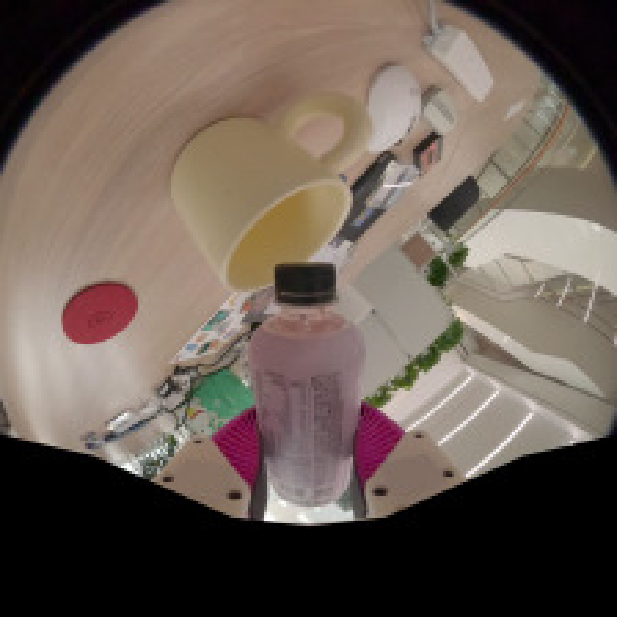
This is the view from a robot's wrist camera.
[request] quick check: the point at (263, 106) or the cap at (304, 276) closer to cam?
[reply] The cap at (304, 276)
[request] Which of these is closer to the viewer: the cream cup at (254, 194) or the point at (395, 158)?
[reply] The cream cup at (254, 194)
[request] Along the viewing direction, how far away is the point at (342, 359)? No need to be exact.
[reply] 9 centimetres
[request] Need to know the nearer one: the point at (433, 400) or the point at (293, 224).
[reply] The point at (293, 224)
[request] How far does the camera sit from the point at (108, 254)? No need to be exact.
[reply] 13 centimetres
